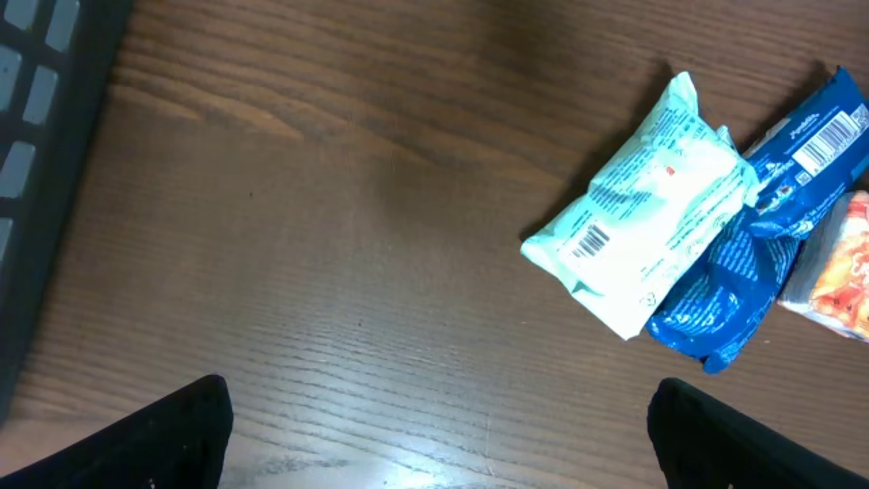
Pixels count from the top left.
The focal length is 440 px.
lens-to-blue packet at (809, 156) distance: 0.239 m
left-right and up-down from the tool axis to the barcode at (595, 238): 0.086 m to the right and 0.030 m down
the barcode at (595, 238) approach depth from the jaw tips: 0.147 m
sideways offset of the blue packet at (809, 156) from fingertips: 0.204 m to the right
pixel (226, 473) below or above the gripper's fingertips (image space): below
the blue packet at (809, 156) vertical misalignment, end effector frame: 0.010 m up
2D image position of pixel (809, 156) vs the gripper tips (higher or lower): higher
